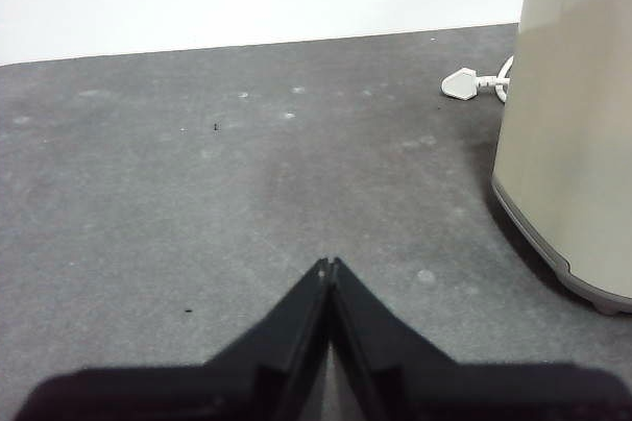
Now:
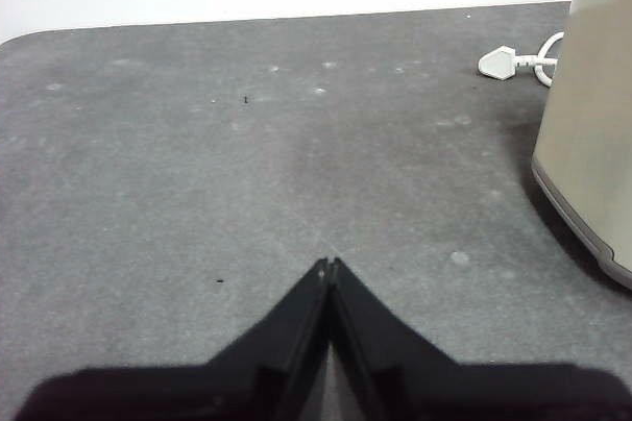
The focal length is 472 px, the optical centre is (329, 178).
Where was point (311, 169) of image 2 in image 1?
[280, 194]
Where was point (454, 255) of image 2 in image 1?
[420, 274]
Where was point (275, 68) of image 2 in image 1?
[245, 94]
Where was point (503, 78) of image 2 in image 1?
[465, 98]
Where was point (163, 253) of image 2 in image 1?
[130, 285]
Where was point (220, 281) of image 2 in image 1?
[188, 311]
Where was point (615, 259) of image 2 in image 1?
[571, 271]
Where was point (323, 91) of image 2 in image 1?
[292, 115]
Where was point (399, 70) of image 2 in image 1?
[367, 93]
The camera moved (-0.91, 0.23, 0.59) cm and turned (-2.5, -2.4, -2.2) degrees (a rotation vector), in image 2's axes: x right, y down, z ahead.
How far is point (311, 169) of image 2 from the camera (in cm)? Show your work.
Same point in image 1: (280, 194)
Lens distortion: small
Corrected for the turn = (280, 194) rotated by (2.5, 2.4, 2.2) degrees = (300, 172)
Parallax in x = 300 − 311 = -11 px
Pixels from centre = 300 − 329 = -29 px
Depth = (focal length × move right − pixels from centre × move ahead) ÷ parallax = (472 × (-0.91) − (-29) × 0.59) ÷ (-11) = (-429.52 − (-17.11)) ÷ (-11) = -412.41 ÷ (-11) = 37.5 cm
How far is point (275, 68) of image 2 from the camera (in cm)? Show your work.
Same point in image 1: (245, 94)
Lens distortion: small
Corrected for the turn = (245, 94) rotated by (2.5, 2.4, 2.2) degrees = (268, 70)
Parallax in x = 268 − 275 = -7 px, too small to triangulate
Depth ≈ 55.5 cm
